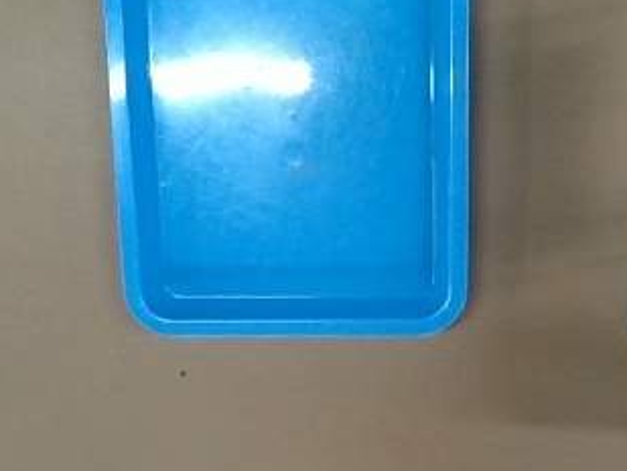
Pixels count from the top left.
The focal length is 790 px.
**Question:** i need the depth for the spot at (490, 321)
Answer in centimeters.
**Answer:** 61.3cm

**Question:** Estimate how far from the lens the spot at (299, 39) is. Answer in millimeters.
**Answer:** 599mm

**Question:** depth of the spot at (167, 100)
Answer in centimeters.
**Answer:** 61.6cm

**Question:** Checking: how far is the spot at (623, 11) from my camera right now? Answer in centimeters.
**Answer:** 57.1cm

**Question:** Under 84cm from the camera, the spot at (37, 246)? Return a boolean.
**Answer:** true

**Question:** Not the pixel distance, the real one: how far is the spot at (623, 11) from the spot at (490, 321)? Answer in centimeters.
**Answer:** 25.2cm

